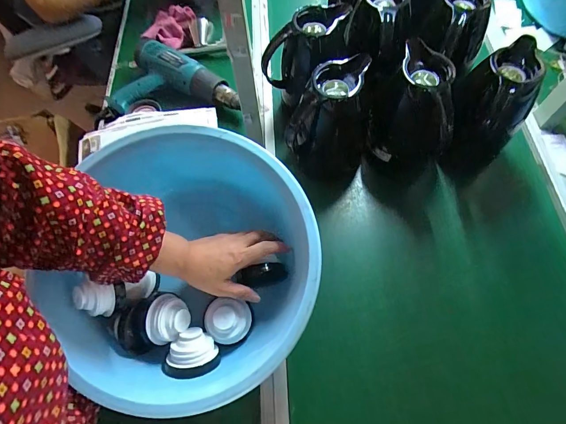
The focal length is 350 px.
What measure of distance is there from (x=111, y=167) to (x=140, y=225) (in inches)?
8.21

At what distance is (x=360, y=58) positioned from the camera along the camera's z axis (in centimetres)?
52.8

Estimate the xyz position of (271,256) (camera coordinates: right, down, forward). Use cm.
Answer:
(-1.7, 6.5, 50.8)

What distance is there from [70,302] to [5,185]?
251 mm

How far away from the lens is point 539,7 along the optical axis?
32.45 inches

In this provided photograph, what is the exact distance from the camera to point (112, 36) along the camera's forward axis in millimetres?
981

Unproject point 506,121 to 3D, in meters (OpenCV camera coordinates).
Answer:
(0.367, -0.149, 0.566)

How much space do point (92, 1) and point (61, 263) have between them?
2.665 ft

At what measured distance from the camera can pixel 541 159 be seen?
66.7cm

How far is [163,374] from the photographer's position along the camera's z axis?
477 mm

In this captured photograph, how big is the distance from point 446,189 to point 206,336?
502 mm

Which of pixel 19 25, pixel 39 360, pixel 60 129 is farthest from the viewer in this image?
pixel 60 129

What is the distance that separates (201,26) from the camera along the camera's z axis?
77.4 centimetres

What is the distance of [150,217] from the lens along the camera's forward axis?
0.416m

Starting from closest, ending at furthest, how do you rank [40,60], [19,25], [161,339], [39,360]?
1. [39,360]
2. [161,339]
3. [19,25]
4. [40,60]

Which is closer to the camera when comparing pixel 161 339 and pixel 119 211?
pixel 119 211

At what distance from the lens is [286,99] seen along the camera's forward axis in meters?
0.711

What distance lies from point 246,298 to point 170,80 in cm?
51.0

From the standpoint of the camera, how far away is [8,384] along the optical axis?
237 millimetres

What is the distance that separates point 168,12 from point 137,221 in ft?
2.166

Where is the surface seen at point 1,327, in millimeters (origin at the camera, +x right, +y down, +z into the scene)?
(-203, 84, 249)

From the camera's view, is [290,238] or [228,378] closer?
[228,378]

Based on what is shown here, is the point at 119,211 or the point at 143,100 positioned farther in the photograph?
the point at 143,100
